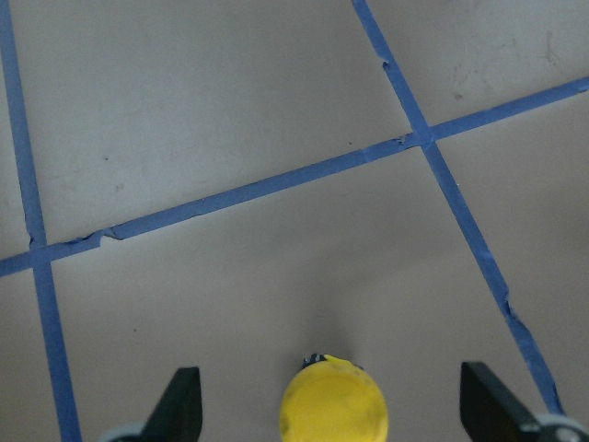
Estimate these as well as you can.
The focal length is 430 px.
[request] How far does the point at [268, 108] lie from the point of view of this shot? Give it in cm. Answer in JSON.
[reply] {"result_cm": 28}
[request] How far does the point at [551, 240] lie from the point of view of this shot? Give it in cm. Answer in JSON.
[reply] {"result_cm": 25}
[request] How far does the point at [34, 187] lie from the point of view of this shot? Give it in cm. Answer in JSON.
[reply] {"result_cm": 26}
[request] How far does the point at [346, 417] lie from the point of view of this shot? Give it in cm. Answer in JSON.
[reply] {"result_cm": 16}
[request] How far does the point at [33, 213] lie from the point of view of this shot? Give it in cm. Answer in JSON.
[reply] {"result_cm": 26}
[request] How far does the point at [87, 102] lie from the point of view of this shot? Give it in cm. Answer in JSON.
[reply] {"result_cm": 28}
